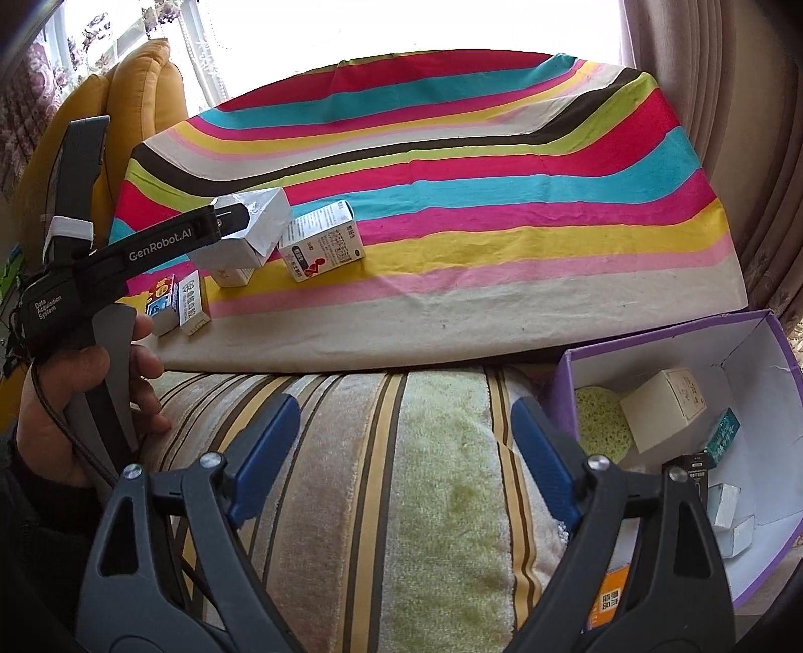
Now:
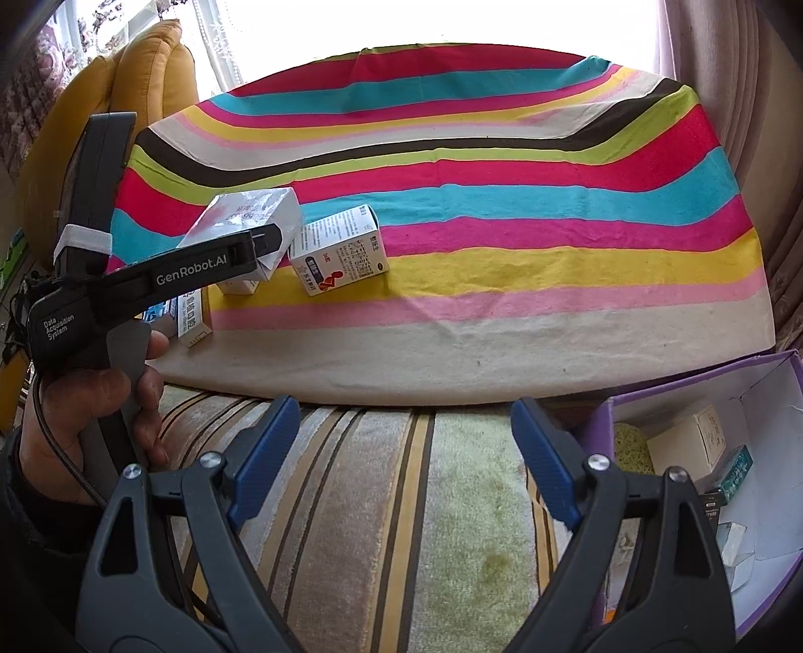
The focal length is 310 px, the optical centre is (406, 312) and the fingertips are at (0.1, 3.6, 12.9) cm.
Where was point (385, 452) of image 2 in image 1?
[361, 402]
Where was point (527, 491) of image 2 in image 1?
[493, 433]
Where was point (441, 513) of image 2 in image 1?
[410, 448]
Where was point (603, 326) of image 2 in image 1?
[560, 291]
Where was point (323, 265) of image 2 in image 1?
[307, 253]
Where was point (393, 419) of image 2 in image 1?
[370, 377]
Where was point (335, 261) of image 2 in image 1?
[317, 249]
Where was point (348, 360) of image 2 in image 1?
[330, 332]
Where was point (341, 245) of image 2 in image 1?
[321, 234]
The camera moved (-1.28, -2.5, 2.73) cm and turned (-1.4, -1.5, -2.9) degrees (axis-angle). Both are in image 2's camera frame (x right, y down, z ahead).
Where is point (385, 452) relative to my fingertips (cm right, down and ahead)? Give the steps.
Same point in image 1: (361, 402)
Lens distortion: too large to triangulate
Estimated depth ~ 14.2 cm
Right of the camera ~ -1.0 cm
Down from the camera ~ 6.9 cm
From the fingertips = (right, down, depth) - fingertips = (-1.0, 6.9, 14.2) - (0.1, 3.6, 12.9) = (-1.1, 3.3, 1.3) cm
Would the fingertips close on that exact spot? no
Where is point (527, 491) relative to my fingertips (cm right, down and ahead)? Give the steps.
Same point in image 1: (493, 433)
Lens distortion: too large to triangulate
Estimated depth ~ 12.4 cm
Right of the camera ~ 5.9 cm
Down from the camera ~ 8.7 cm
From the fingertips = (right, down, depth) - fingertips = (5.9, 8.7, 12.4) - (0.1, 3.6, 12.9) = (5.8, 5.1, -0.5) cm
Would the fingertips close on that exact spot? no
